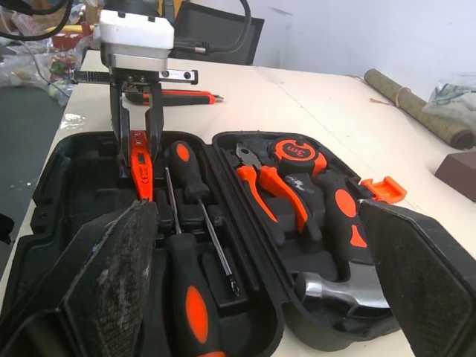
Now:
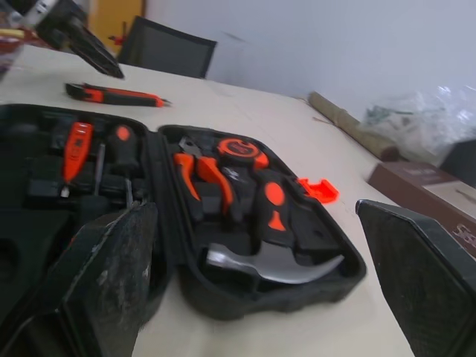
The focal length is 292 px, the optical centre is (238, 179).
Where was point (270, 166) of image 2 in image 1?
[330, 168]
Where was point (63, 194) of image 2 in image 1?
hidden
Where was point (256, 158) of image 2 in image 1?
[315, 161]
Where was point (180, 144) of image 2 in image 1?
[237, 154]
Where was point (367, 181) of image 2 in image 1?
[435, 174]
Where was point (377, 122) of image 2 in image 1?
[447, 102]
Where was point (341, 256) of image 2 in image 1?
hidden
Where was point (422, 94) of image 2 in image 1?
out of view
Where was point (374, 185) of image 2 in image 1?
[445, 180]
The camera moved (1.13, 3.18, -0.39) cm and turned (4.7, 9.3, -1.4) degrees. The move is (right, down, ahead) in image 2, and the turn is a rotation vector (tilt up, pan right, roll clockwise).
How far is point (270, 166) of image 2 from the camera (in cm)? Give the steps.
In image 1: (330, 168)
Lens distortion: small
Without the rotation = (330, 168) rotated by (-4.7, -9.3, 1.4) degrees = (280, 194)
Disparity in y = 194 - 166 = 28 px
Pixels from centre = 194 - 179 = 15 px
Depth = (focal length * move down - pixels from centre * move ahead) / disparity = (292 * 3.18 - 15 * (-0.39)) / 28 = (928.56 - (-5.85)) / 28 = 934.41 / 28 = 33.4 cm
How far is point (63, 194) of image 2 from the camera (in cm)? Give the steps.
In image 1: hidden, so can't triangulate
Depth ~ 20.7 cm
